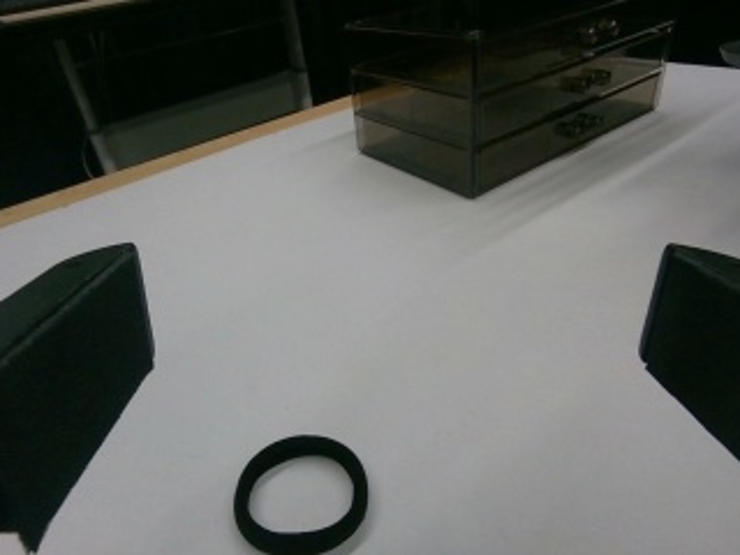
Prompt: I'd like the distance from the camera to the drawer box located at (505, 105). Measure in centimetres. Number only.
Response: 33.0

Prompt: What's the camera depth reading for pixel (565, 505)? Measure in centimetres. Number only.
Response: 16.6

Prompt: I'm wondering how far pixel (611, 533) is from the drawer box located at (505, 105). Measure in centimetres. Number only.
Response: 25.9

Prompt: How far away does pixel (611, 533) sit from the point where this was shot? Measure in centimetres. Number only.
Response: 15.8

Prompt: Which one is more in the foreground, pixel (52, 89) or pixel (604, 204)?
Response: pixel (604, 204)

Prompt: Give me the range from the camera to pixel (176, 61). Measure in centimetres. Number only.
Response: 179.9

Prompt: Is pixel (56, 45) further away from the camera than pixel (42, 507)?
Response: yep

